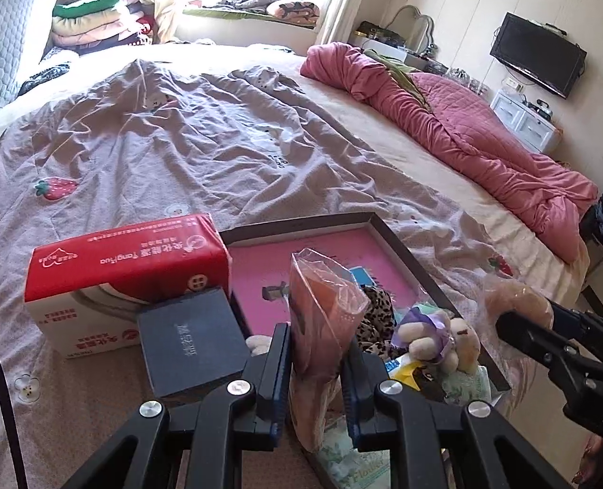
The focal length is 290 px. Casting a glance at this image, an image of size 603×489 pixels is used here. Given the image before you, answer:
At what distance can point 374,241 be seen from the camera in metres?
0.392

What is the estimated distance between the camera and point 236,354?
18.2 centimetres

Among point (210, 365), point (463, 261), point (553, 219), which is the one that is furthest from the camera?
point (553, 219)

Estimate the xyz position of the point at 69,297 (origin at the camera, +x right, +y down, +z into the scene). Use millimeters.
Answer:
(-167, 36, 157)

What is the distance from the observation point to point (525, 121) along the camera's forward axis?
1.459 meters

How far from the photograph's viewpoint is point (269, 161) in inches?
19.23

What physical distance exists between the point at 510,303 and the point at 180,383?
0.674 feet

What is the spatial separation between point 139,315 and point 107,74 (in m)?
0.995

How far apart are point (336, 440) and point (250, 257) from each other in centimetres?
20.4

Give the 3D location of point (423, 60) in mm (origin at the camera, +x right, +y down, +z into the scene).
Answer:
(1142, -1797, 2210)

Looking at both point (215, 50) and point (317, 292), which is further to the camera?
point (215, 50)

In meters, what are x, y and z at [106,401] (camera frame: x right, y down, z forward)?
(-0.164, 0.127, 0.175)

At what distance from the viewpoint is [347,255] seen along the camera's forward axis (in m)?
0.360

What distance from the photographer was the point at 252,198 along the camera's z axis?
0.376 meters

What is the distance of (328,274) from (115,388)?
21.6 centimetres

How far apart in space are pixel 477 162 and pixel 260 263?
716mm

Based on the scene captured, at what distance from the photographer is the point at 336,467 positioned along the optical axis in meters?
0.158

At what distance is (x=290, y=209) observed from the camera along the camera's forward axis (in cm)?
38.7

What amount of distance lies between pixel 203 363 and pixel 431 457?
0.523ft

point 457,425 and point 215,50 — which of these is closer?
point 457,425

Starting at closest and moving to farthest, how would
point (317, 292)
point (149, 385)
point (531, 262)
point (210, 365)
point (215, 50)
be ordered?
point (317, 292) → point (210, 365) → point (149, 385) → point (531, 262) → point (215, 50)

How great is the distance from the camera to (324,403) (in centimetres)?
10.2
